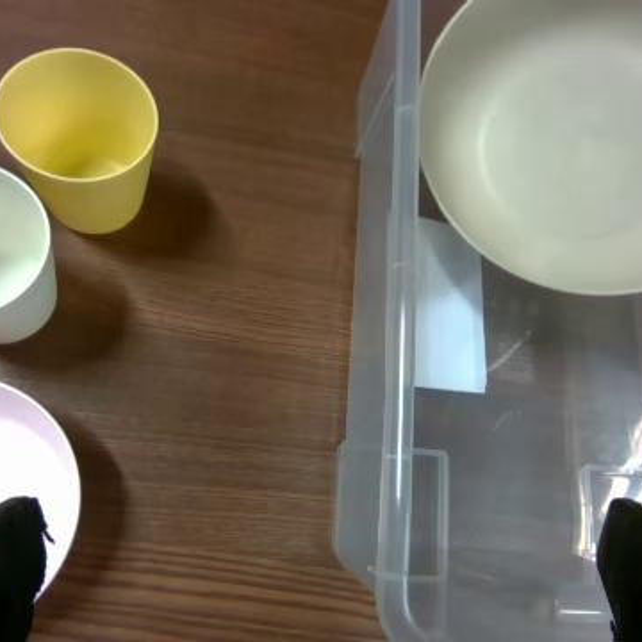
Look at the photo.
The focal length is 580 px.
Tell me how far the end effector's fingertips are from the yellow plastic cup near (72, 104). [cm] Reply in plain English.
Answer: 31 centimetres away.
